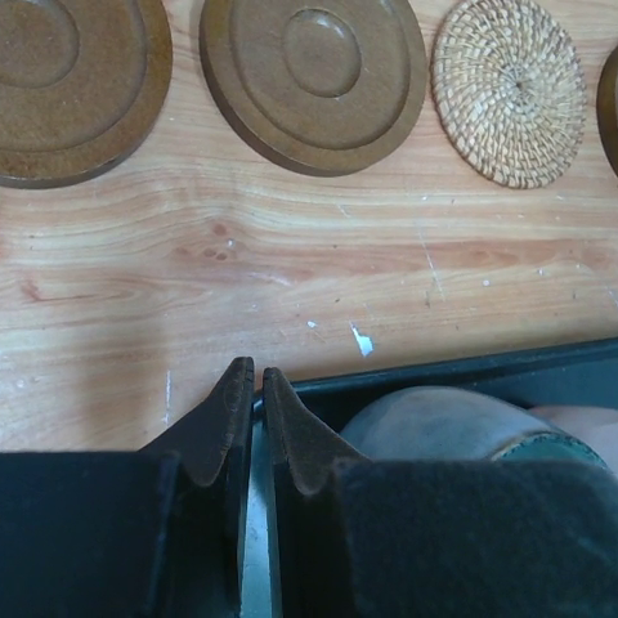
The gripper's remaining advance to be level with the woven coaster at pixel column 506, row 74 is 18.9 centimetres.
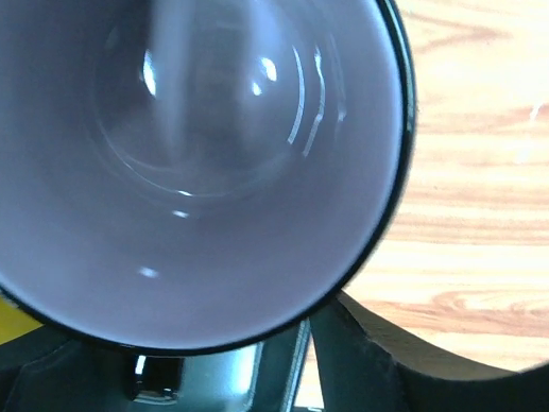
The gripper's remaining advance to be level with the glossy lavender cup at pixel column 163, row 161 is 3.3 centimetres.
